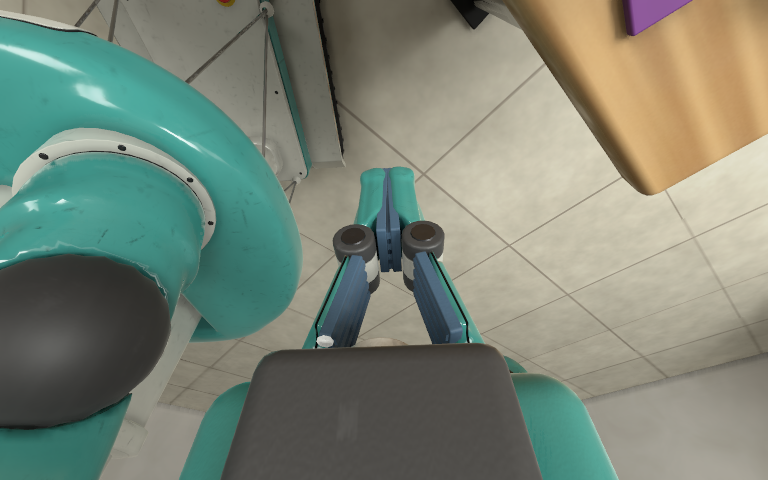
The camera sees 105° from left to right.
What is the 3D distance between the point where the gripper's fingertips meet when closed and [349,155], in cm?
102.2

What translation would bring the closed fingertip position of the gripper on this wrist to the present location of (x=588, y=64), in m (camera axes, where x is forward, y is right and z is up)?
(0.073, 0.143, 0.109)

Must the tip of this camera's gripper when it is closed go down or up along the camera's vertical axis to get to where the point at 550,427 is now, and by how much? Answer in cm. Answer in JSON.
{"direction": "down", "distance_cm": 4.6}

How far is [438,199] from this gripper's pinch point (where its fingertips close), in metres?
1.14

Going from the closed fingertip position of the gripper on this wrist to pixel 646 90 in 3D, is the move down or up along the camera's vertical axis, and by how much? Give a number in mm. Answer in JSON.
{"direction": "up", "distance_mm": 96}

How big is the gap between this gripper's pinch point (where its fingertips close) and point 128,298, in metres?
0.18

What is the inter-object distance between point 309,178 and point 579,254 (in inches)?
52.90

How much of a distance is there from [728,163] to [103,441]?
1.80 metres

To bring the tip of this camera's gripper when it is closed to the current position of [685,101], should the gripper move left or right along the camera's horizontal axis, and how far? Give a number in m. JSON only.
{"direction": "right", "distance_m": 0.229}

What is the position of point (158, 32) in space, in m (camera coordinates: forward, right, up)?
(0.662, -0.508, 0.467)

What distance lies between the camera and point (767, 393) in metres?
2.09

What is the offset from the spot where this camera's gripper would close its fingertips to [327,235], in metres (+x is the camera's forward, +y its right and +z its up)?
(1.250, -0.269, 0.005)

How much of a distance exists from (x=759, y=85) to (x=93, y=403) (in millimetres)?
503

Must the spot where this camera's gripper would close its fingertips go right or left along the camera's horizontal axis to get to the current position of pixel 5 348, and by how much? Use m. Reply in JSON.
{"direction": "left", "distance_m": 0.194}

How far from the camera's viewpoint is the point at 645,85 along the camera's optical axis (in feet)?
0.71

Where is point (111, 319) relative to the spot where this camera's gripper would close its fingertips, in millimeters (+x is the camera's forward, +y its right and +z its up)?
(42, -167, -64)

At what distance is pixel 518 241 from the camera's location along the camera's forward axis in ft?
4.61

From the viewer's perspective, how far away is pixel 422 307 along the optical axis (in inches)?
3.90

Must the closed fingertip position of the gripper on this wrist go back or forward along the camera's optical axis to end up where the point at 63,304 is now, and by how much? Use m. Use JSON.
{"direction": "forward", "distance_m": 0.030}

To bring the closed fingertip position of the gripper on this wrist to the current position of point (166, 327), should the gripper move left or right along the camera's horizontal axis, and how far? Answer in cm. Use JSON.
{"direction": "left", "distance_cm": 16.3}
